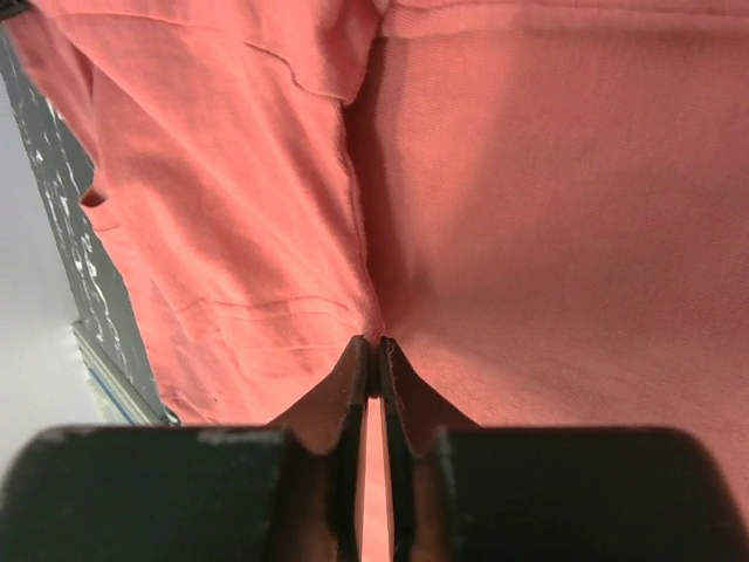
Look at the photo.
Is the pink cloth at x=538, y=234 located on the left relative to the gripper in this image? No.
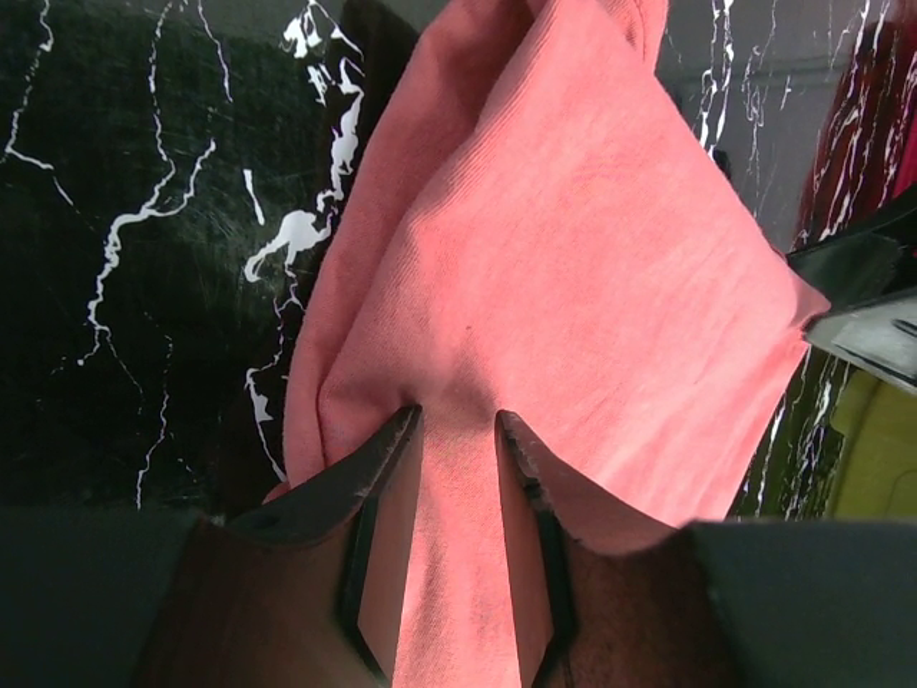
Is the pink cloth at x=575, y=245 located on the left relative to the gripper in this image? No.
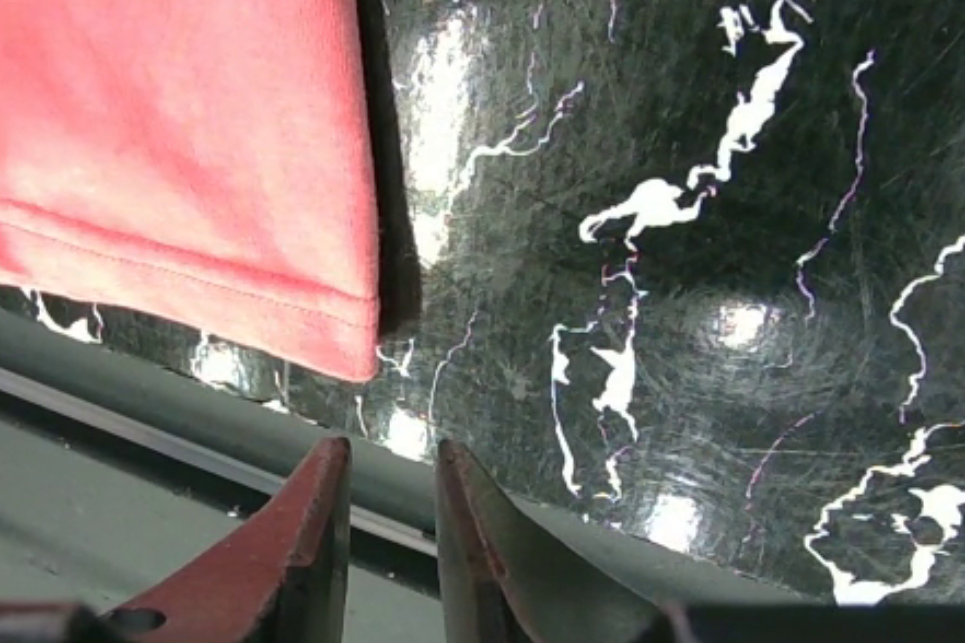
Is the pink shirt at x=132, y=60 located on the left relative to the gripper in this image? Yes.
